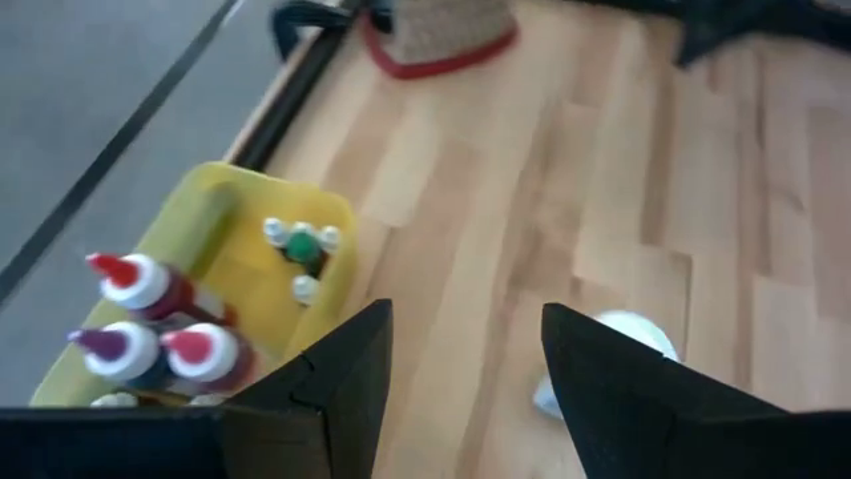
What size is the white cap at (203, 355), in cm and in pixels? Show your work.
Actual size ~ 2.9 cm
Edges: (194, 324), (211, 380)
Size in pixels = sqrt((211 - 194)**2 + (380 - 324)**2) = 59 px
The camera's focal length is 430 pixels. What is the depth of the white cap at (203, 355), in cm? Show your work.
Depth = focal length * actual size / size in pixels = 430 * 2.9 / 59 = 21.1 cm
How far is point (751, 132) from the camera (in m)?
0.381
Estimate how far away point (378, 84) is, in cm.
42.1
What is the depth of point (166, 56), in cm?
167.6
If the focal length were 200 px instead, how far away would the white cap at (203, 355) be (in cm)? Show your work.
Depth = focal length * actual size / size in pixels = 200 * 2.9 / 59 = 9.8 cm
